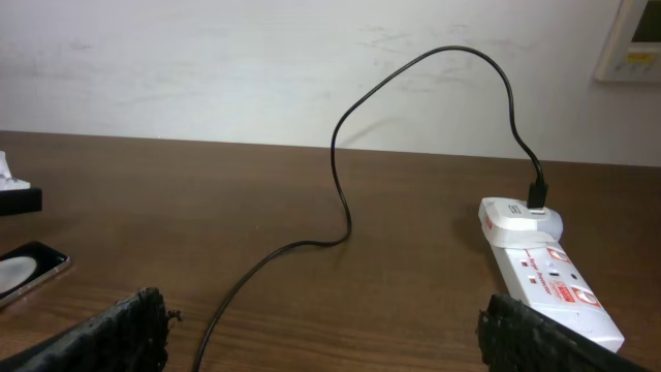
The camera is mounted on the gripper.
fingertips to the phone at column 33, row 262: 40.6 cm
